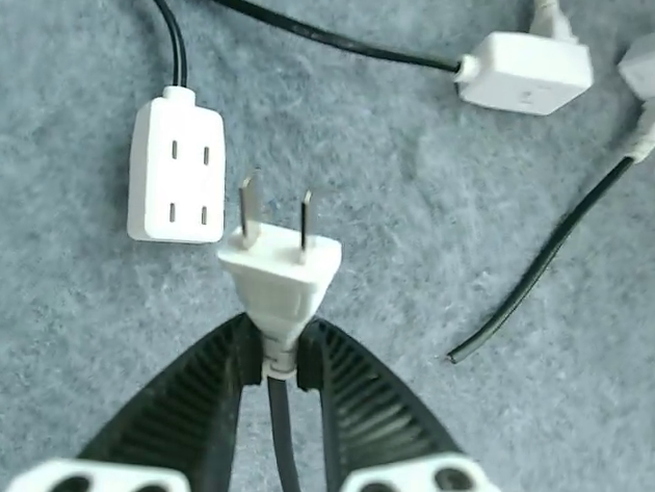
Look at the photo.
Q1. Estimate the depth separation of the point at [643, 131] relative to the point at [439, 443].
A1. approx. 0.180 metres

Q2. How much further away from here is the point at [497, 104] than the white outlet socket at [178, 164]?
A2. approx. 0.066 metres

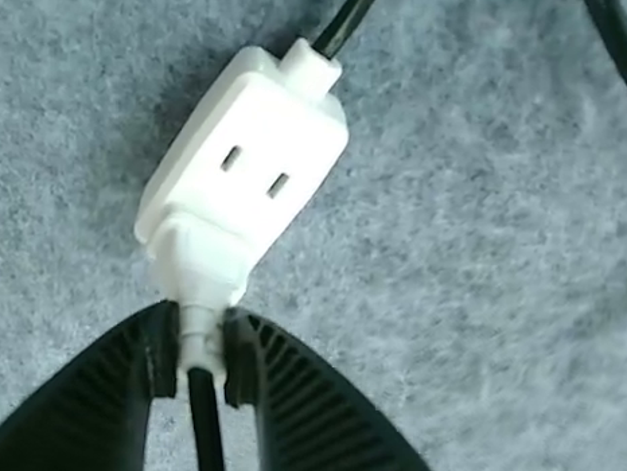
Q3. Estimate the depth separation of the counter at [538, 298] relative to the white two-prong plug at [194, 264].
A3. approx. 0.042 metres

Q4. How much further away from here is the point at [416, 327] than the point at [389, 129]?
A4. approx. 0.028 metres

